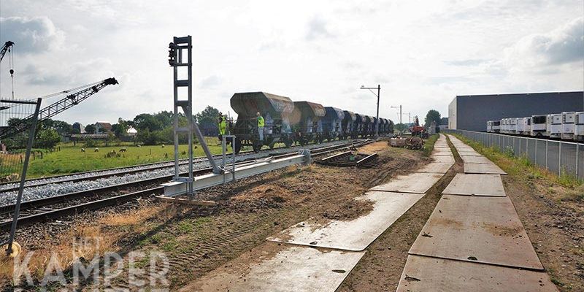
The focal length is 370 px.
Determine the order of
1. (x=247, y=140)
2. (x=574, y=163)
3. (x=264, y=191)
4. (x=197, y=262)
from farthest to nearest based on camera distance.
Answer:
(x=247, y=140) > (x=574, y=163) > (x=264, y=191) > (x=197, y=262)

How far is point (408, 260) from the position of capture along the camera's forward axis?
4805mm

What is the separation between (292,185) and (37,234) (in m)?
6.09

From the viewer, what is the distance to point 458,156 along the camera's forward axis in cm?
2242

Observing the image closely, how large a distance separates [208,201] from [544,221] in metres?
6.63

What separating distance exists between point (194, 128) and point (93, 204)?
2748 mm

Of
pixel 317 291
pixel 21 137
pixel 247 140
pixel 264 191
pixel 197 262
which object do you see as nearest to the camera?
pixel 317 291

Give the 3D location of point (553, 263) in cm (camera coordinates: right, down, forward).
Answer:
(334, 150, 474)

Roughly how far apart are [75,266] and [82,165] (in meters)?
16.1

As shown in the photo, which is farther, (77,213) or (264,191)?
(264,191)

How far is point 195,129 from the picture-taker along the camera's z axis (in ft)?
26.0

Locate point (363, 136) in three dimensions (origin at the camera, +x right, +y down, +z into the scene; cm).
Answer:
(1085, -138, 5609)

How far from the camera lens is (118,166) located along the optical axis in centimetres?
1720

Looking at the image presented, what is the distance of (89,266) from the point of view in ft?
14.9

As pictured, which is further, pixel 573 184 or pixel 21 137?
pixel 573 184

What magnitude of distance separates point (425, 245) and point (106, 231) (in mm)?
5039

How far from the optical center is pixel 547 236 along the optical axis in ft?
19.4

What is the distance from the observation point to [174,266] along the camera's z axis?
463 cm

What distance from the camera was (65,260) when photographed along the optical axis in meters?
4.70

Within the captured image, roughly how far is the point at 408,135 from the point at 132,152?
42823mm

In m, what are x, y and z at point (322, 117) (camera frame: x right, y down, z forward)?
(2.66, -2.53, 32.66)

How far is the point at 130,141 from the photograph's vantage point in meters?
58.0

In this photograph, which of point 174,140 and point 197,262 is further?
point 174,140
